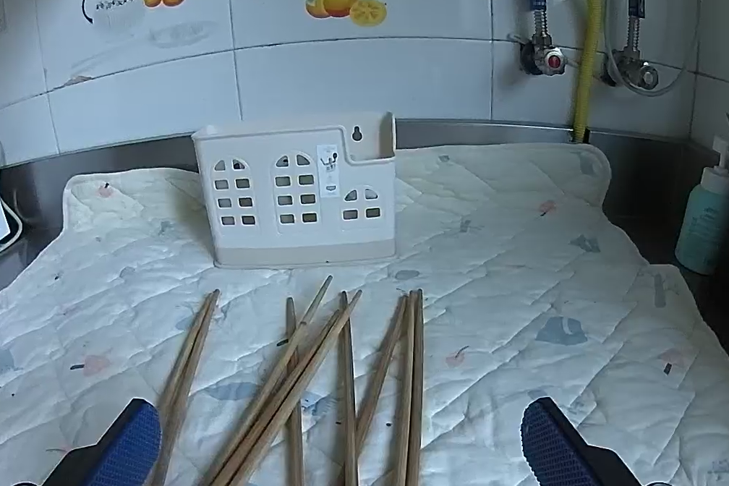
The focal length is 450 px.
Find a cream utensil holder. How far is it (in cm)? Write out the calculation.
Location: (296, 191)
Endpoints: (205, 200), (392, 187)
Span in the image = √((392 - 205)² + (200 - 187)²) = 187 px
Real span ≈ 18.7 cm
Depth = focal length · real span / span in the image = 450 · 18.7 / 187 = 45.0 cm
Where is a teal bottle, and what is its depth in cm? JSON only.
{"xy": [704, 227], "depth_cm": 37.9}
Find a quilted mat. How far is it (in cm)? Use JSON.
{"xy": [556, 292], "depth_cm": 37.9}
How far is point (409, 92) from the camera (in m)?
0.529
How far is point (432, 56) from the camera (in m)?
0.502
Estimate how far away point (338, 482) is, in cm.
23.5
